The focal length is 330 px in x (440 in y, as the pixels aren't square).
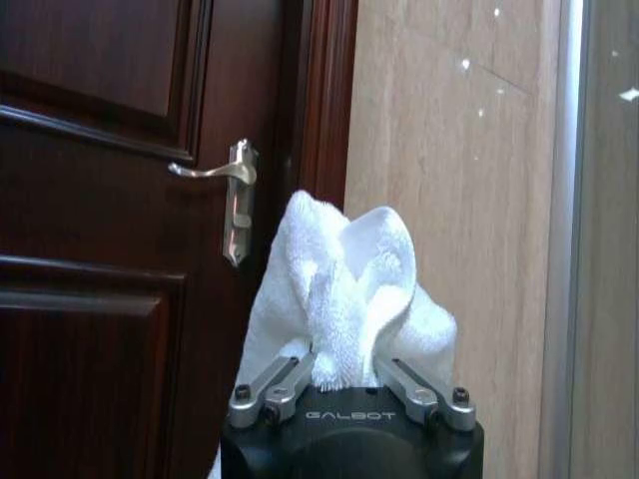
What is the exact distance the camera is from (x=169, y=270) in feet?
1.599

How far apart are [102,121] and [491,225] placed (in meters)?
0.651

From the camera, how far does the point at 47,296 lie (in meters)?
0.430

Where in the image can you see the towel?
(344, 300)

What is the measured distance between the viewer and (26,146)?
16.51 inches

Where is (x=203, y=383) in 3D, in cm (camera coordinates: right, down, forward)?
(-18.7, 16.3, 50.6)

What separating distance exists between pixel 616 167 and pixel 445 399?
2.397 ft

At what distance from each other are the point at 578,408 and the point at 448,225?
386 millimetres

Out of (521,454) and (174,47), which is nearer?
(174,47)

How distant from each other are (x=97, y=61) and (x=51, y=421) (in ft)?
1.212

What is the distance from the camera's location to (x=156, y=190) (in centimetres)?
47.9

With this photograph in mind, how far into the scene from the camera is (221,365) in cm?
51.6

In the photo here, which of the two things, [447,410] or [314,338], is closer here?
[447,410]

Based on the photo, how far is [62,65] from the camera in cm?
43.4

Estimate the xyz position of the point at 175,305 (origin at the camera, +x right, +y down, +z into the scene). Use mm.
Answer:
(-223, 71, 491)

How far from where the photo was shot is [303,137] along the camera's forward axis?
0.457 metres

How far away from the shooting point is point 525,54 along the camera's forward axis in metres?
0.656

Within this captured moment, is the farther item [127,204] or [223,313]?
[223,313]
